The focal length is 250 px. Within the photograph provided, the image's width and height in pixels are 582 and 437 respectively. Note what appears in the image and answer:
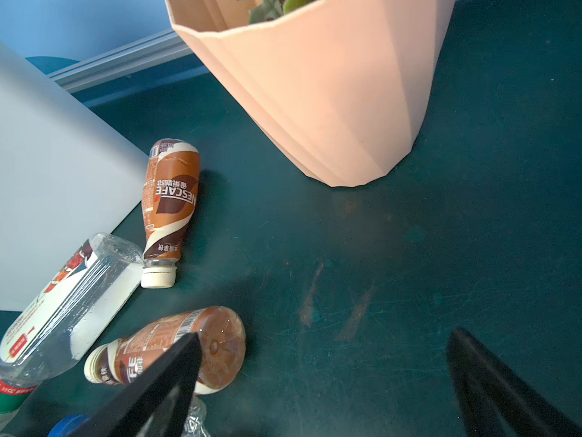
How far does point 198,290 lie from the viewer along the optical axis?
294 millimetres

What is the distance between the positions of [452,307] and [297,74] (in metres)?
0.196

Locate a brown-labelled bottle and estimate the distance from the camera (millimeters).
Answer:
(222, 344), 210 millimeters

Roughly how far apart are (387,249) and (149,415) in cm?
20.0

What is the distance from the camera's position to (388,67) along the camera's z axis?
5.41 inches

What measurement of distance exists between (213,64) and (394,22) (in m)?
0.099

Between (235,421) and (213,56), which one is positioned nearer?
(213,56)

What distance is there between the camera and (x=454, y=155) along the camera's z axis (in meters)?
0.235

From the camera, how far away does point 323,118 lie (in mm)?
162

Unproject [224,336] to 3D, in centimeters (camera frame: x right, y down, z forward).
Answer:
(-5.2, 8.8, 21.3)

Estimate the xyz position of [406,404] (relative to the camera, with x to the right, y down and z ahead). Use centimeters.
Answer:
(8.5, 12.6, 18.3)

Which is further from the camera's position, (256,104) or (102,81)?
(102,81)

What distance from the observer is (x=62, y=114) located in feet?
0.927

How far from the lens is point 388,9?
0.112m

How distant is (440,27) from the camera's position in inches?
5.54

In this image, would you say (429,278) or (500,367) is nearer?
(500,367)

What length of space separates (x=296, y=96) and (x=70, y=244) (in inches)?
14.81

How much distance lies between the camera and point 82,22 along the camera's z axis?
42.9 cm
